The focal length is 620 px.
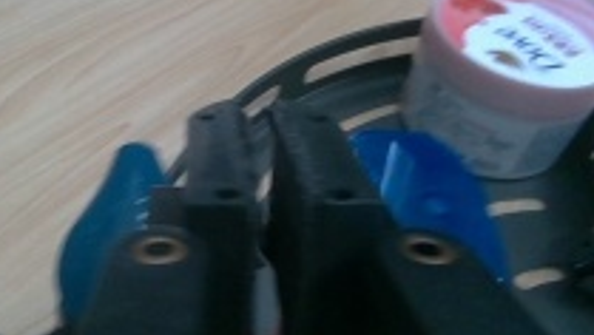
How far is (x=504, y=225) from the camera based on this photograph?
0.336 m

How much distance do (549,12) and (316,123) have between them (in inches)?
10.70

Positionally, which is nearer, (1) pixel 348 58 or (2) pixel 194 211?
(2) pixel 194 211

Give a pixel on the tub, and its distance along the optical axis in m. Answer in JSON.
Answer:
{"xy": [521, 72], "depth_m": 0.301}

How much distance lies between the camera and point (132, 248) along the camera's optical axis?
0.239 feet

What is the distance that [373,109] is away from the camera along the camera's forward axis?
0.372m

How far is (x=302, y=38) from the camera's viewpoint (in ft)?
1.340

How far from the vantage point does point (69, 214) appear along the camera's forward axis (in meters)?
0.296

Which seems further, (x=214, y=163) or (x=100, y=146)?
(x=100, y=146)

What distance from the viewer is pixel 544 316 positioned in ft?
1.007

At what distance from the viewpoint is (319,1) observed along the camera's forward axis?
437mm

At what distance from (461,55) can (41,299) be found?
0.226 meters

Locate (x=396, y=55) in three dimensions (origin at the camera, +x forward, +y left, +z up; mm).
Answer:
(395, -60, 70)

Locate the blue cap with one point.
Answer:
(436, 200)

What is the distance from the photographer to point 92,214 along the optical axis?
12.0 centimetres

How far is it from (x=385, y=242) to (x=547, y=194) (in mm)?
300

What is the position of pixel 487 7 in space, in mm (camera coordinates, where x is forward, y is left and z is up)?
(331, -96, 83)

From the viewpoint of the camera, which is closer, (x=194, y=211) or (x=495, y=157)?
(x=194, y=211)

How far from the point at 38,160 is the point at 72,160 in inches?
0.72
